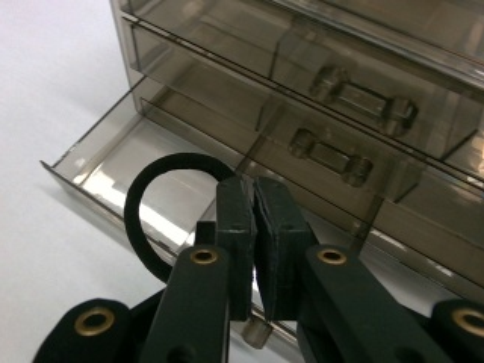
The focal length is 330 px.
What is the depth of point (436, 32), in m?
0.099
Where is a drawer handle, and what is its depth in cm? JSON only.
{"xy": [394, 109], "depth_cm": 10.6}
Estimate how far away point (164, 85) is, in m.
0.175
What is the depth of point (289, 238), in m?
0.073
